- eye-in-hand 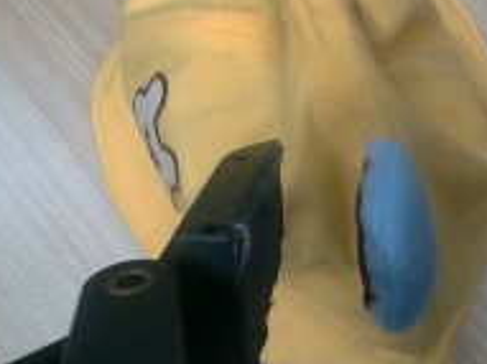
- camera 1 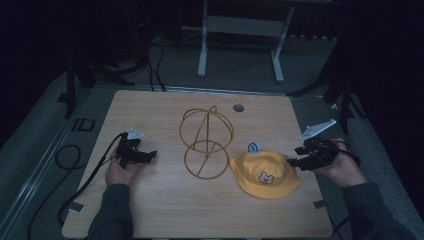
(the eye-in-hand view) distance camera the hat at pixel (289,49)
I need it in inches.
I'd estimate 5.8 in.

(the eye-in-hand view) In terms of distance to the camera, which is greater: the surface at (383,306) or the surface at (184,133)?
The surface at (184,133) is further.

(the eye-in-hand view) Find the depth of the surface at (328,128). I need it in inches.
Close to 5.5 in.

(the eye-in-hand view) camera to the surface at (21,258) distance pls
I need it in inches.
The camera is 10.6 in from the surface at (21,258).

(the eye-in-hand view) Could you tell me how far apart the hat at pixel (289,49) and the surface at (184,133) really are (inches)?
Close to 1.7 in.

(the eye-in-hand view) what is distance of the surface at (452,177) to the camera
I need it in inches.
Maybe 6.0 in.

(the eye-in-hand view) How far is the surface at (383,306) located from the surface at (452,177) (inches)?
roughly 2.2 in

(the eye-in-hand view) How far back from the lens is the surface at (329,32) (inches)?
5.4 in, roughly.

